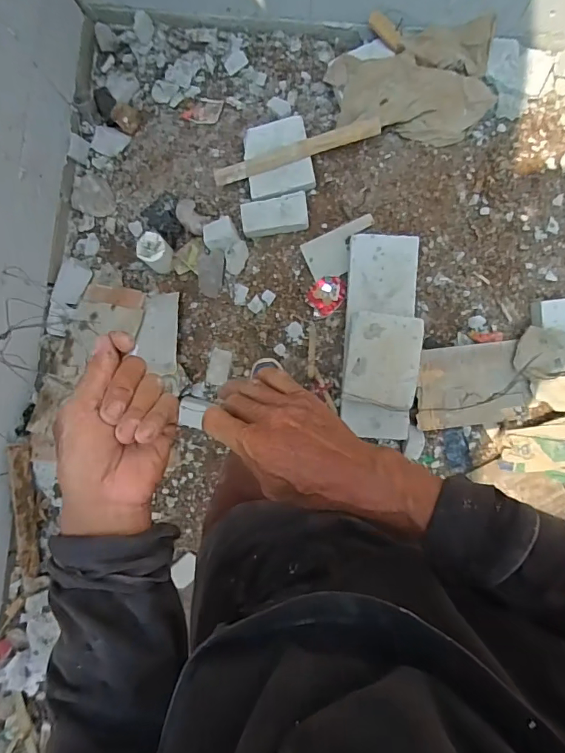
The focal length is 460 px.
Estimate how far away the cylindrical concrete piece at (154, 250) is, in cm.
136.1
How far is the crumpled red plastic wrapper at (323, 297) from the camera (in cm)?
139.0
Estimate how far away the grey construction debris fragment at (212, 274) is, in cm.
141.2
